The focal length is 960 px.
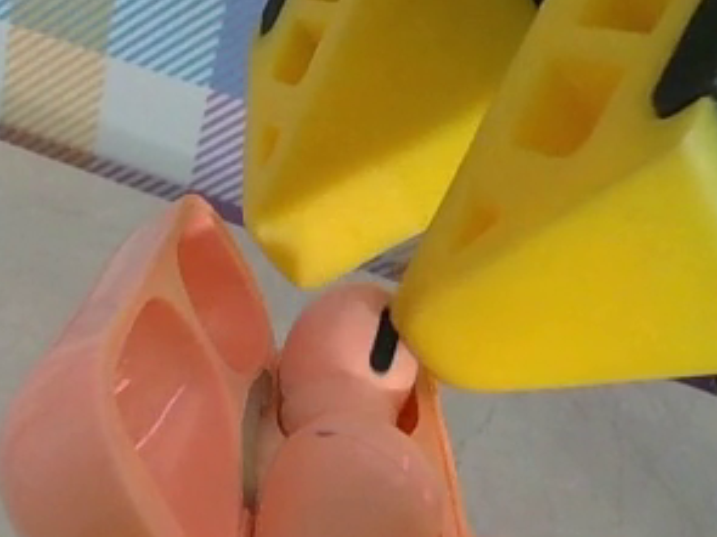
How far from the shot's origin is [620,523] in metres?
0.531

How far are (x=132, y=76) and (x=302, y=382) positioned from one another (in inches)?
27.55

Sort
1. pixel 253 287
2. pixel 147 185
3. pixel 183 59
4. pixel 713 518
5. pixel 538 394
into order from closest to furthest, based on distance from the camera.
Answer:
pixel 253 287, pixel 713 518, pixel 538 394, pixel 183 59, pixel 147 185

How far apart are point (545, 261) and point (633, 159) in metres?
0.013

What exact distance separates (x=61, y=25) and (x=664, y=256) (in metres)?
0.741

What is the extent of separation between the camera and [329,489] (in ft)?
0.236

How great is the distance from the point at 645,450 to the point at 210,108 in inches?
16.12

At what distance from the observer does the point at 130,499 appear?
0.203 feet

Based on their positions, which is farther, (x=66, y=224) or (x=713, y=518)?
(x=66, y=224)

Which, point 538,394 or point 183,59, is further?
point 183,59

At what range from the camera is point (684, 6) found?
0.083m

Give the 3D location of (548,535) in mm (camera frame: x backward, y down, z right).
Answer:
(-507, 141, 100)

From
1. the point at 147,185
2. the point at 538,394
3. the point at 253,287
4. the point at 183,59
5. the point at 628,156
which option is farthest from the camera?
the point at 147,185

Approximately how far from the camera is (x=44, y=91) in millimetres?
779

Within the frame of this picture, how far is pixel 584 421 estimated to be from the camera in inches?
23.97

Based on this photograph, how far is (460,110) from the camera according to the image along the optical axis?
0.462 ft

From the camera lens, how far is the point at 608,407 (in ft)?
2.070

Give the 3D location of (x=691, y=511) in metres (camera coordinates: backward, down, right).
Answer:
(-0.556, 0.140, 0.193)

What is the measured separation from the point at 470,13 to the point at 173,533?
0.096 meters

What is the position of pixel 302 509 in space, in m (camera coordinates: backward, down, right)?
(-0.073, 0.018, -0.004)

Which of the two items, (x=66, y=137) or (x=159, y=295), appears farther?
(x=66, y=137)

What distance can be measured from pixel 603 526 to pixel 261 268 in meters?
0.287

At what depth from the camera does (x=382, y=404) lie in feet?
0.315
